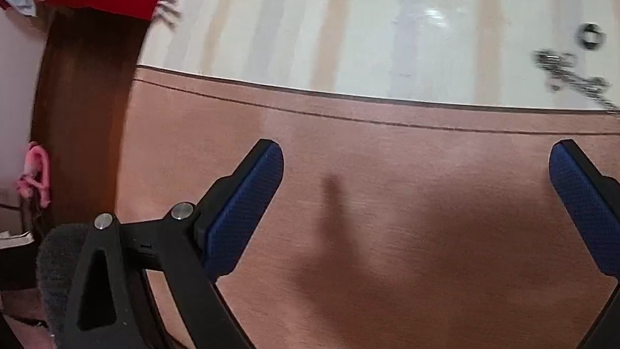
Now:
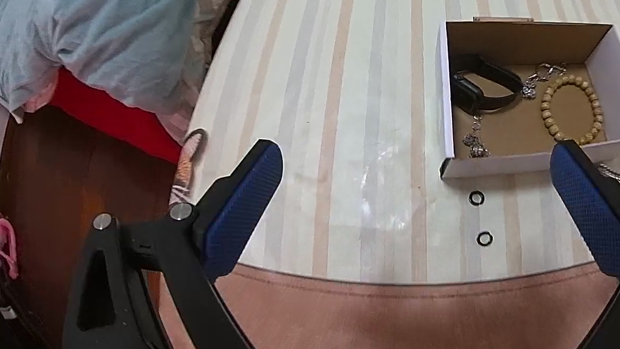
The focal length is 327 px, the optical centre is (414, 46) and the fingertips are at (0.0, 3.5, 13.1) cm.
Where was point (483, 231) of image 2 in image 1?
[588, 24]
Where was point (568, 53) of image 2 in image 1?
out of view
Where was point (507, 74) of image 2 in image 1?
out of view
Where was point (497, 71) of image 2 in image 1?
out of view
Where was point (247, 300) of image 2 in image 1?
[218, 130]
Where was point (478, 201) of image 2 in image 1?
out of view
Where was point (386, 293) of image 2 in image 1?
[430, 122]
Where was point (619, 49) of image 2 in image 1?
out of view
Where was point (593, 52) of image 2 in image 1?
out of view
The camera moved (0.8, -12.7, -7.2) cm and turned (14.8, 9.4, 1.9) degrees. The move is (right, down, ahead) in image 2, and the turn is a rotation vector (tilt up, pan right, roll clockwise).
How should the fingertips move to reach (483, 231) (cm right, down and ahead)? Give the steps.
Match in image 1: (588, 24)
Lens distortion: too large to triangulate
Estimated depth ≈ 24.0 cm
Right of the camera ≈ 5.8 cm
Down from the camera ≈ 15.5 cm
From the fingertips = (right, down, depth) - fingertips = (5.8, 15.5, 24.0) - (0.0, 3.5, 13.1) = (5.8, 12.0, 10.9) cm
Between the fingers? no
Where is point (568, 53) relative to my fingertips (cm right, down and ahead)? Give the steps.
Match in image 1: out of view, so can't triangulate
Estimated depth ≈ 31.8 cm
Right of the camera ≈ 16.3 cm
Down from the camera ≈ 0.7 cm
From the fingertips = (right, down, depth) - fingertips = (16.3, 0.7, 31.8) - (0.0, 3.5, 13.1) = (16.3, -2.8, 18.7) cm
Between the fingers? no
